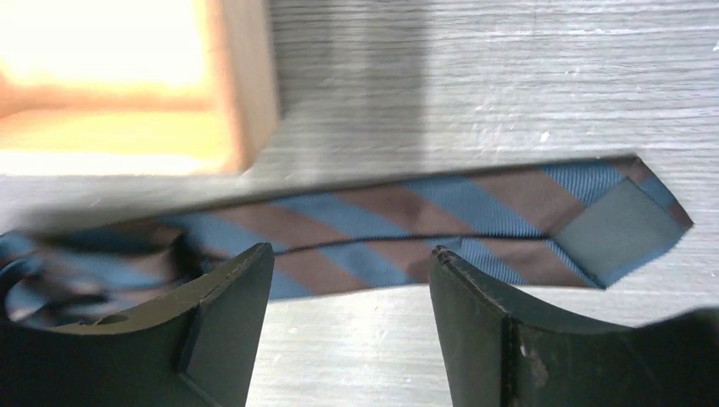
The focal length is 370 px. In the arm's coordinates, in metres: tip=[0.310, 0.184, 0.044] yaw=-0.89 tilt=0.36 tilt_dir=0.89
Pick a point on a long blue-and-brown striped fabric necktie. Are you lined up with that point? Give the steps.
Long blue-and-brown striped fabric necktie: pixel (562, 224)
Where the gripper would land: (354, 210)
Error right in the image ~ 0.099 m
Error up in the image ~ -0.003 m
Image right, in the arm's axes = (cos(yaw), sin(yaw)) = (cos(-0.89), sin(-0.89)) = (0.629, -0.777)
Image up, in the arm's axes = (-sin(yaw), cos(yaw)) = (0.777, 0.629)
Move = error right * image right + error up * image up = 0.099 * (0.629, -0.777) + (-0.003) * (0.777, 0.629) = (0.060, -0.079) m
Target = tip + move = (0.310, 0.184) + (0.060, -0.079) = (0.370, 0.105) m
Length of the move = sqrt(0.060**2 + (-0.079)**2) = 0.099 m
Lined up (within 0.02 m)? 0.099 >= 0.02, so no
